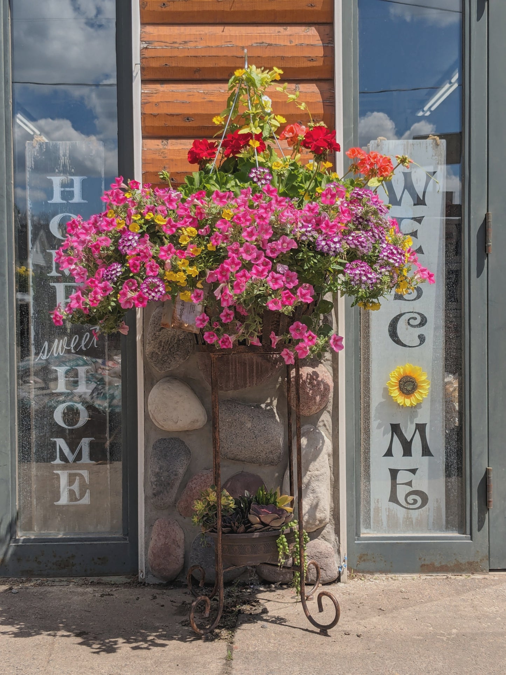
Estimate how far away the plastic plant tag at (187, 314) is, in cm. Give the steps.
Endpoints: (191, 302), (185, 331)
Real size ≈ 12.3 cm
Size in the image = √((191 − 185)² + (331 − 302)²) = 30 px
Focal length ≈ 610 px
Distance = focal length × real size ÷ size in the image = 610 × 12.3 ÷ 30 = 250.1 cm
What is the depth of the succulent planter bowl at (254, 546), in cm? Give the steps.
Endpoints: (221, 550), (277, 546)
Real size ≈ 23.0 cm
Size in the image = √((277 − 221)² + (550 − 546)²) = 56 px
Distance = focal length × real size ÷ size in the image = 610 × 23.0 ÷ 56 = 250.5 cm
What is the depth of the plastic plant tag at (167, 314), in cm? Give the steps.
Endpoints: (169, 299), (165, 328)
Real size ≈ 12.2 cm
Size in the image = √((169 − 165)² + (328 − 299)²) = 29 px
Distance = focal length × real size ÷ size in the image = 610 × 12.2 ÷ 29 = 256.6 cm
